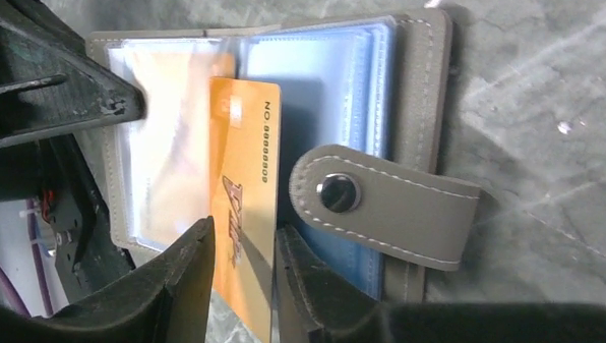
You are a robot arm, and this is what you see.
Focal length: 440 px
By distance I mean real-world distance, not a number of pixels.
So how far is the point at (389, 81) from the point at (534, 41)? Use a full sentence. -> A string stretched from the point at (389, 81) to the point at (534, 41) would measure 3.2 cm.
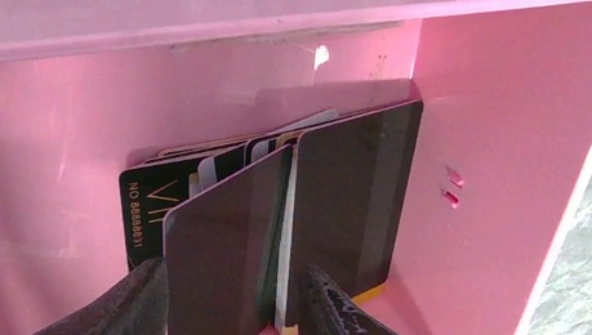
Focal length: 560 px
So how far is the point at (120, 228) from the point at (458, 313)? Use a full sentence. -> A string stretched from the point at (120, 228) to the point at (458, 313) would measure 11.9 cm.
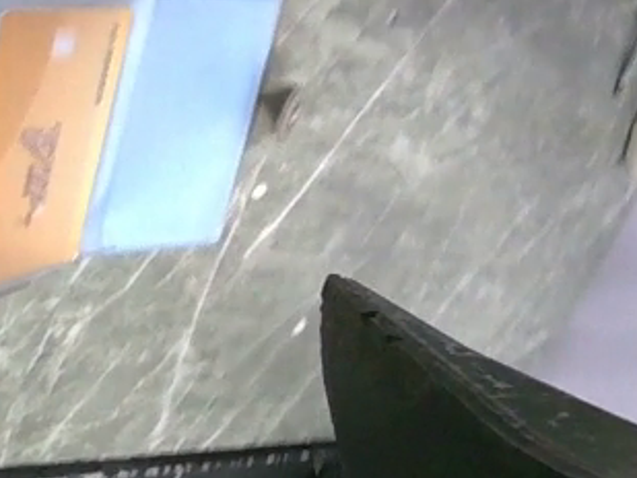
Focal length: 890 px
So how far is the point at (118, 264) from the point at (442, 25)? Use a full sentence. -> A string stretched from the point at (118, 264) to the point at (442, 25) would measure 19.7 cm.
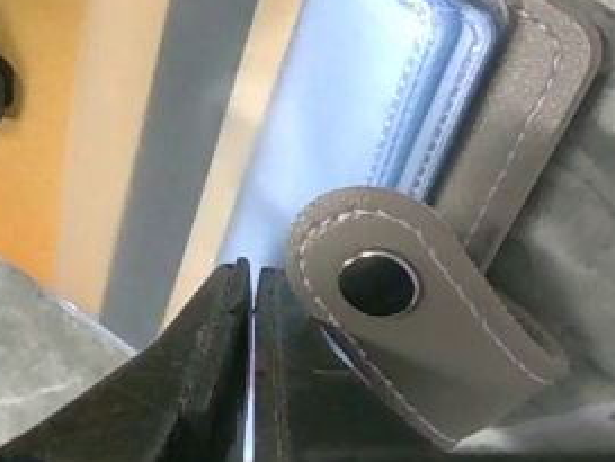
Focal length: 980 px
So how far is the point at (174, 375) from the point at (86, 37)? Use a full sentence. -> A string stretched from the point at (174, 375) to the point at (86, 37) would measure 6.7 cm.
